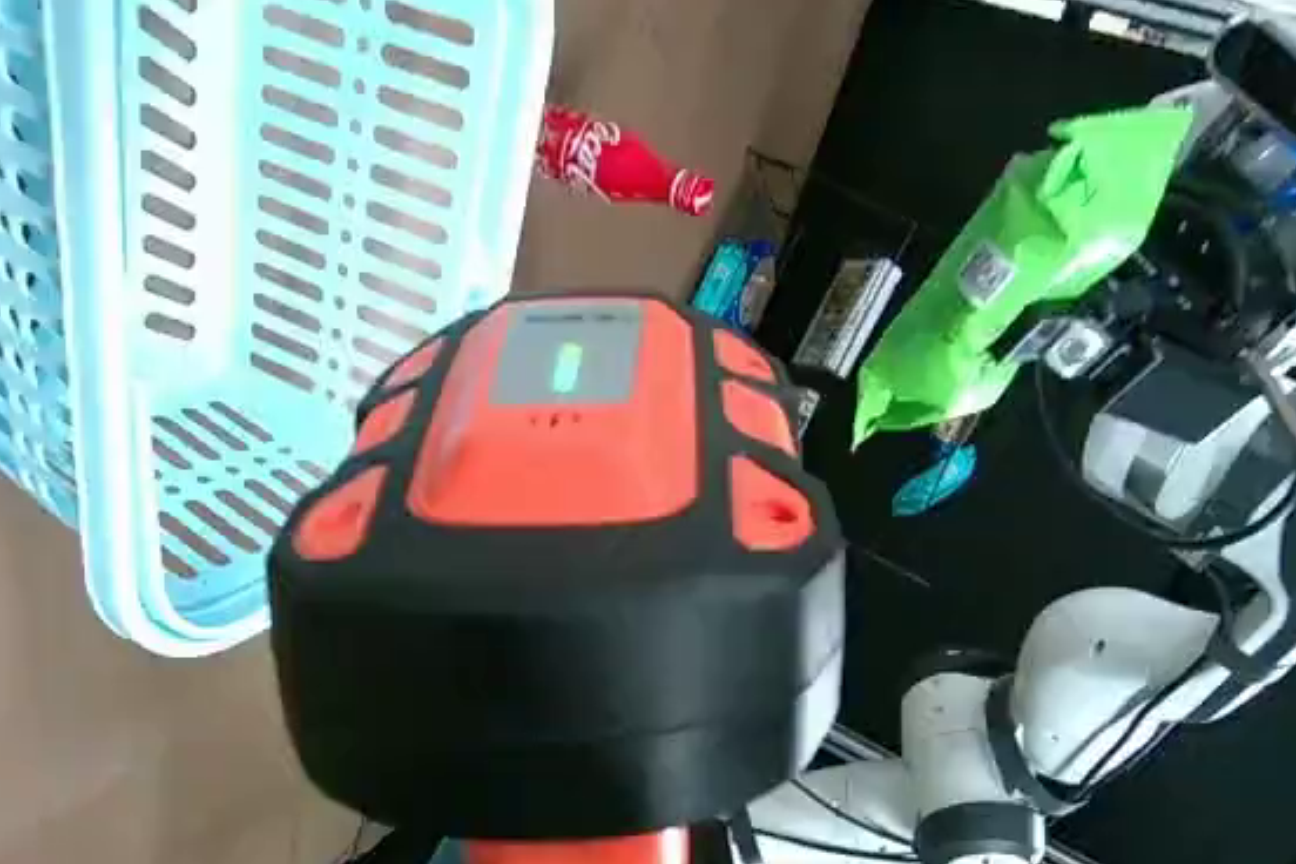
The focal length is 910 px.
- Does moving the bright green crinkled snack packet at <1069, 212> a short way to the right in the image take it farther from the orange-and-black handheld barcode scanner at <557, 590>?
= yes
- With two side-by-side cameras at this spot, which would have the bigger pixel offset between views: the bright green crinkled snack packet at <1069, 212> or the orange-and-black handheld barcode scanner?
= the orange-and-black handheld barcode scanner
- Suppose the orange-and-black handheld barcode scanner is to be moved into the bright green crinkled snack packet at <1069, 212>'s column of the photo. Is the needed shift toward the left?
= no
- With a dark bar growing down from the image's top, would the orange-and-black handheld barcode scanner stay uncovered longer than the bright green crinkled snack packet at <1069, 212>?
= yes
